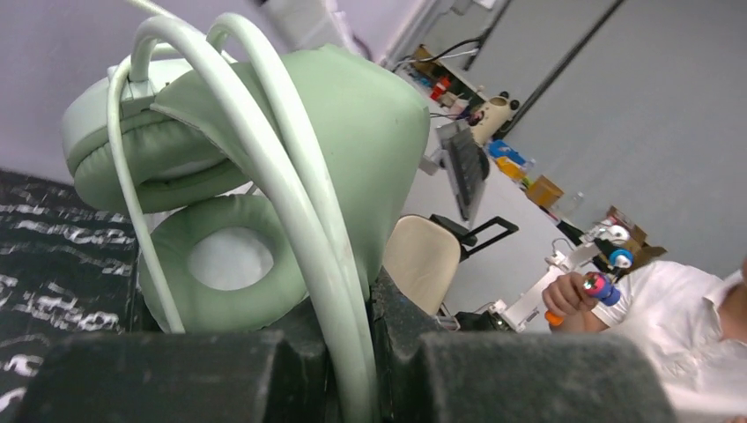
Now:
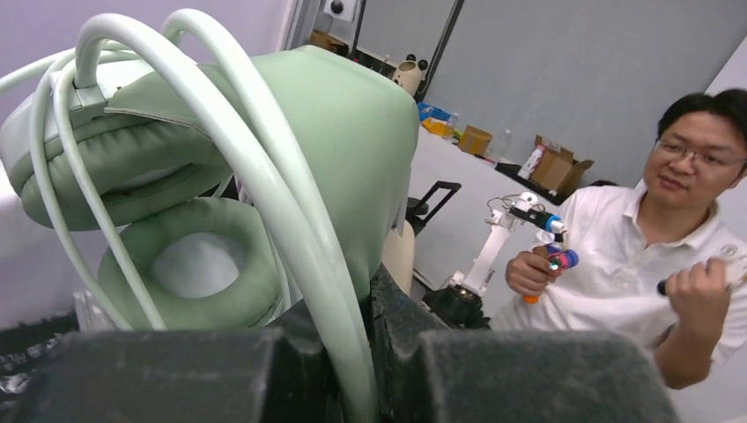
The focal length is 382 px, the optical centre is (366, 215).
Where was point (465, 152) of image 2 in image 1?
[530, 201]
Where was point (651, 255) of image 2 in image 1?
[724, 351]
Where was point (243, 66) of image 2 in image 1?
moved
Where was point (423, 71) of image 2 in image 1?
[512, 111]
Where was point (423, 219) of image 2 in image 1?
[468, 250]
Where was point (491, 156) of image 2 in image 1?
[555, 213]
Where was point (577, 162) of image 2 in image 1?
[647, 246]
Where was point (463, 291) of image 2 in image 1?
[500, 321]
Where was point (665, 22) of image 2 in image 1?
out of view
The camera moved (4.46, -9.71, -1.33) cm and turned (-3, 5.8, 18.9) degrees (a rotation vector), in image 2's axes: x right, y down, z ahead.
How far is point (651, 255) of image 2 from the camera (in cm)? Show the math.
Match in image 1: (724, 351)
Lens distortion: small
With the camera's turn undone = (724, 351) rotated by (3, -5.8, -18.9) degrees = (674, 214)
Shift in y = 214 - 255 = -41 px
Pixels from centre = 214 - 215 = -1 px
Depth = (focal length × move down - pixels from centre × move ahead) / shift = (382 × (-9.71) - (-1) × (-1.33)) / (-41) = (-3709.22 - 1.33) / (-41) = -3710.55 / (-41) = 90.5 cm
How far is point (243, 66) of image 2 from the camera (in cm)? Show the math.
Match in image 1: it moved, so can't triangulate
Estimated depth ≈ 7.4 cm
